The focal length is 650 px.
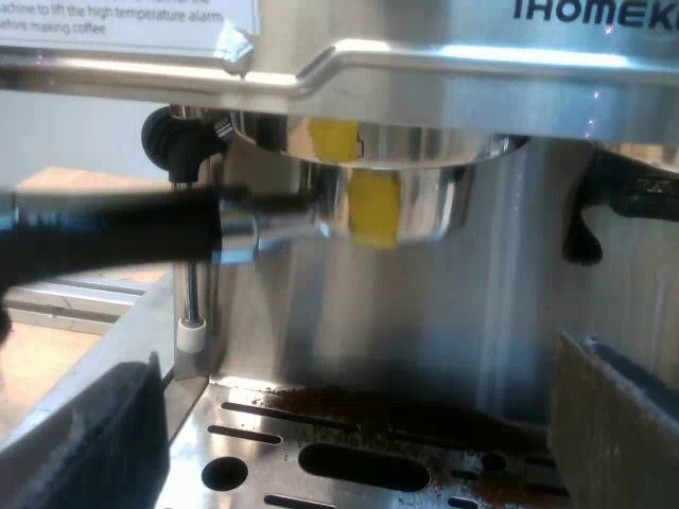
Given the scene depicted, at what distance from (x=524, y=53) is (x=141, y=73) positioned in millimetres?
85

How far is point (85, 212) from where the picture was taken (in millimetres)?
186

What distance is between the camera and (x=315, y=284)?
0.966 ft

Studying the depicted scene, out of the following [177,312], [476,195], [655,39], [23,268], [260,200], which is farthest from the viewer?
[177,312]

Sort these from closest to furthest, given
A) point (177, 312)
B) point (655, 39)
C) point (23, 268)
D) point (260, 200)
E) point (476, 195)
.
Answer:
point (655, 39)
point (23, 268)
point (260, 200)
point (476, 195)
point (177, 312)

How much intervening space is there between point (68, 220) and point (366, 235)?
0.088 m

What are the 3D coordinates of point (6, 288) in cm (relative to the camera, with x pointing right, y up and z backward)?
(-9.4, -0.6, -18.0)

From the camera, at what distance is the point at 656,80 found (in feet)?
0.425

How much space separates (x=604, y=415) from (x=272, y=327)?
0.231 meters

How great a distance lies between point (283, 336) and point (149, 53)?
18.3 cm

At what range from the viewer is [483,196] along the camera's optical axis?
260 millimetres

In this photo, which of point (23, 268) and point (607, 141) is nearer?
point (607, 141)

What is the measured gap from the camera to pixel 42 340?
0.448 metres

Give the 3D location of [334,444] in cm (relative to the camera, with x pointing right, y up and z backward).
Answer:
(-0.6, -8.0, -29.2)

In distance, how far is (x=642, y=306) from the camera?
0.886 ft

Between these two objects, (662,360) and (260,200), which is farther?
(662,360)

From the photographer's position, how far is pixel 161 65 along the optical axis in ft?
0.486

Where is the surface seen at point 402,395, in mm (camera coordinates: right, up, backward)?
(26, -63, -314)

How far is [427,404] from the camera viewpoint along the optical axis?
1.029ft

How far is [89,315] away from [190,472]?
22.3 cm

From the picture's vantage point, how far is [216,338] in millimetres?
317

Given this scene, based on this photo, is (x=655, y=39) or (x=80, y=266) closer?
(x=655, y=39)
